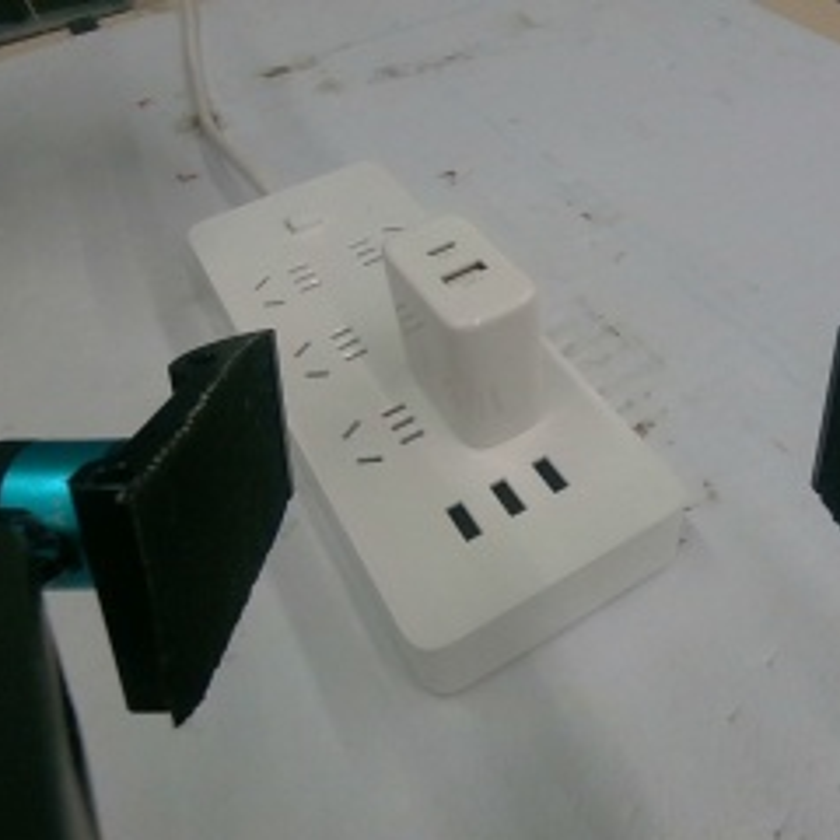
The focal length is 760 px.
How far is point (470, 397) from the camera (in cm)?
20.7
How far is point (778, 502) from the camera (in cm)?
23.6
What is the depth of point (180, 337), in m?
0.31
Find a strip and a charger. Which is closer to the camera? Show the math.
Strip: at (453, 435), depth ≈ 22.6 cm
Charger: at (460, 330), depth ≈ 18.9 cm
Compare the depths: 18.9 < 22.6
Closer: charger
